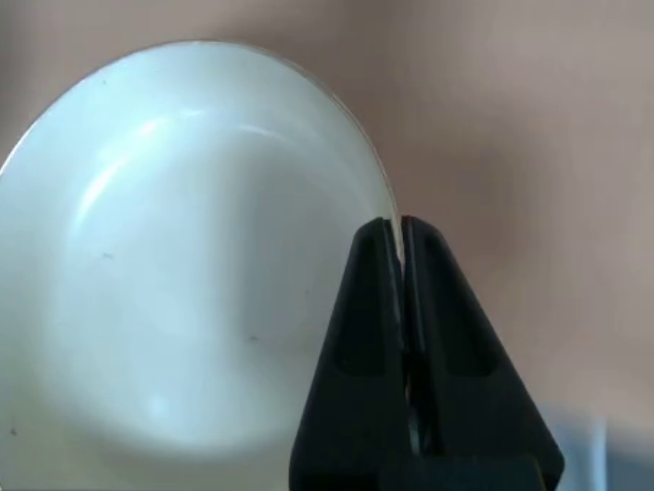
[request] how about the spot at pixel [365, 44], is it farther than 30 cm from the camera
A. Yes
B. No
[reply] B.
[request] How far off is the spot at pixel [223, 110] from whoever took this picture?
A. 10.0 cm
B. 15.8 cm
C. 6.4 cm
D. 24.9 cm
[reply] B.
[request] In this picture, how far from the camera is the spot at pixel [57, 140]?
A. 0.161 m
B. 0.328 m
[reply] A.
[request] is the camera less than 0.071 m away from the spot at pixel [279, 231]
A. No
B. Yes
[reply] A.
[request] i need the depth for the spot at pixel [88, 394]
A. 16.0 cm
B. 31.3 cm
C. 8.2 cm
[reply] A.
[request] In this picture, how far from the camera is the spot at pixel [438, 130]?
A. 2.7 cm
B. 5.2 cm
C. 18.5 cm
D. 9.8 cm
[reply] C.
